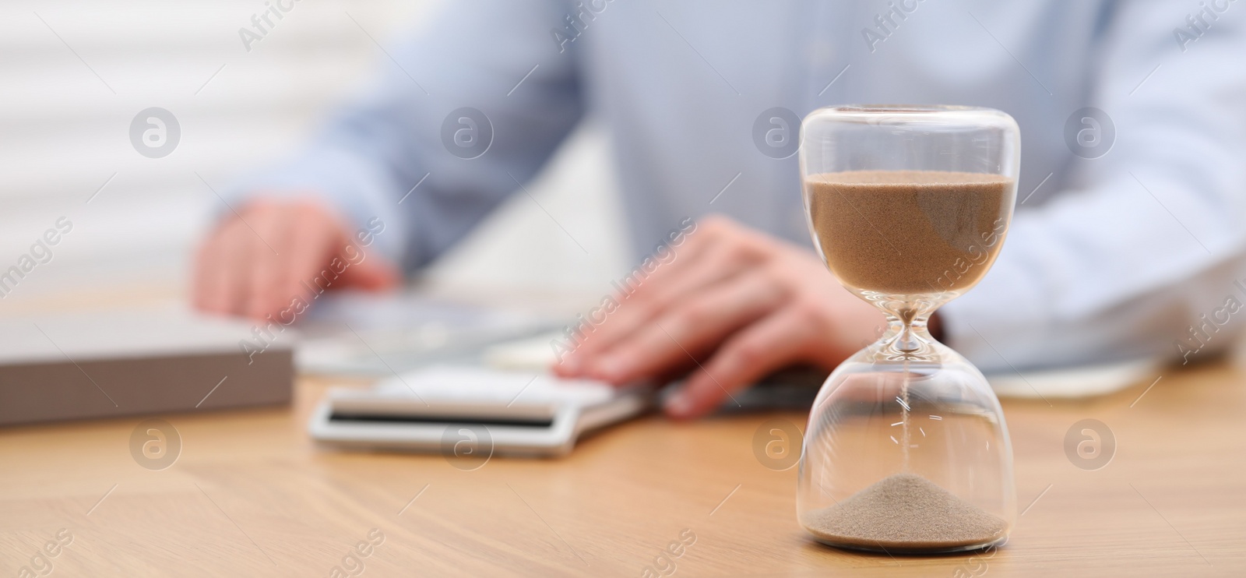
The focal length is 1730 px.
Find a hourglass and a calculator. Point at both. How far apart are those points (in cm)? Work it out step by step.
Hourglass: at (906, 382), depth ≈ 60.7 cm
Calculator: at (473, 411), depth ≈ 73.8 cm
Gap in the image plane ≈ 16.5 cm
Depth gap = 73.8 - 60.7 = 13.1 cm
Straight-line distance = sqrt(gap in the image plane^2 + depth gap^2) = sqrt(16.5^2 + 13.1^2) = 21.1 cm
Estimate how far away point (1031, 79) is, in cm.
107.7
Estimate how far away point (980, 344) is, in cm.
83.1
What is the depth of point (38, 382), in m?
0.782
